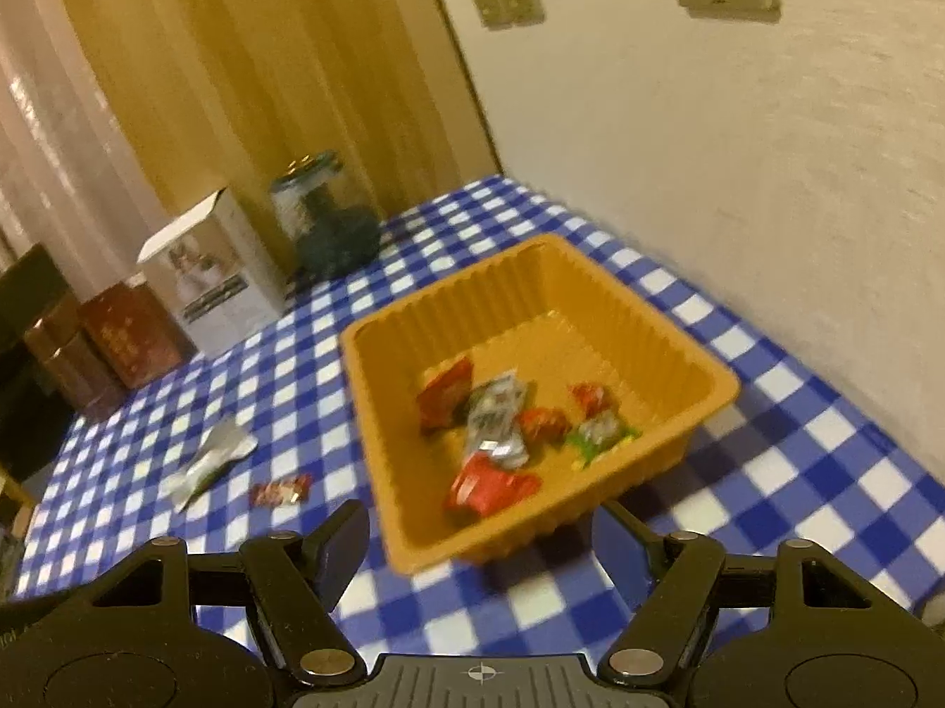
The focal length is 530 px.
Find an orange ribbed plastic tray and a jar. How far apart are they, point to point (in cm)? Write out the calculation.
Orange ribbed plastic tray: at (535, 308), depth ≈ 48.4 cm
Jar: at (324, 210), depth ≈ 65.3 cm
Offset across the image ≈ 30.5 cm
Depth offset = 65.3 - 48.4 = 16.9 cm
Distance = √(offset across the image² + depth offset²) = √(30.5² + 16.9²) = 34.9 cm
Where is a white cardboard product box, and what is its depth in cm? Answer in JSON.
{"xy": [206, 264], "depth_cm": 60.5}
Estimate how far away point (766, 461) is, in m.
0.295
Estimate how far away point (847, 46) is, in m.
0.171
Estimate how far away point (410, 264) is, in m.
0.667
